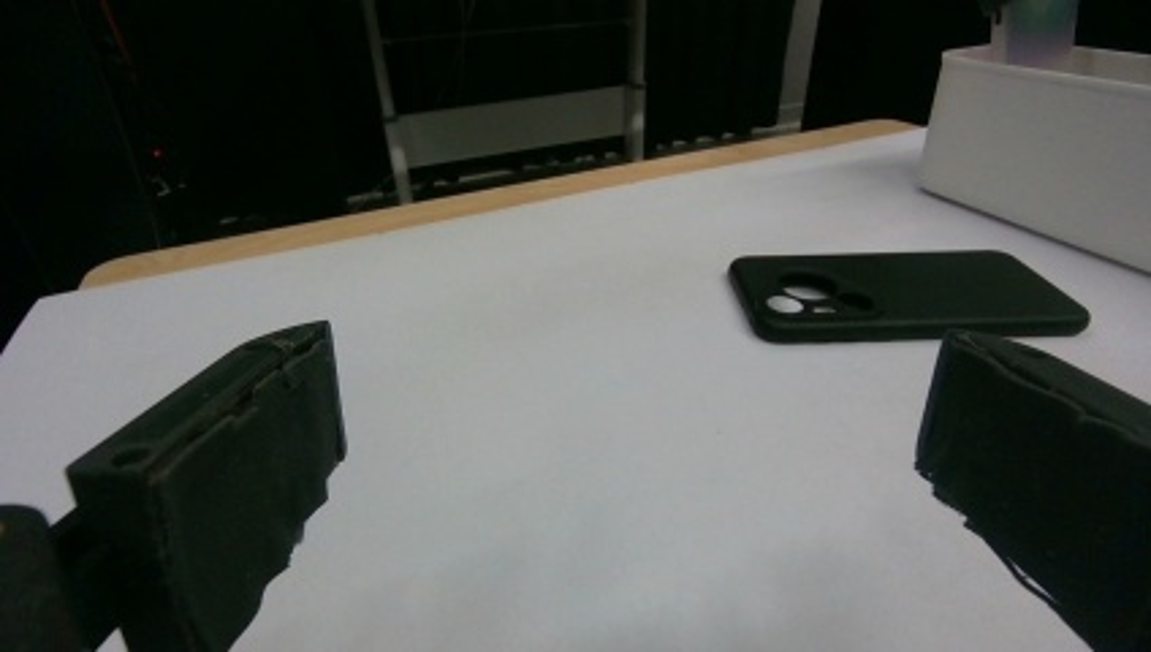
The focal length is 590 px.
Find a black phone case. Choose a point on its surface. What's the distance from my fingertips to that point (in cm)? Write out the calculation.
Where the fingertips would meet: pixel (625, 366), depth ≈ 11.4 cm
Black phone case: pixel (840, 297), depth ≈ 30.4 cm
Ahead = object depth − fingertip depth = 30.4 − 11.4 = 19.0 cm
Right of the fingertips ≈ 12.7 cm
Down from the fingertips ≈ -2.3 cm
Total distance = √(ahead² + right² + down²) = √(19.0² + 12.7² + (-2.3)²) = 23.0 cm
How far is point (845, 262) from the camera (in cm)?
33.3
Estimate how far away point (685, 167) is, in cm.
56.5
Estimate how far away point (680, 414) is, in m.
0.248
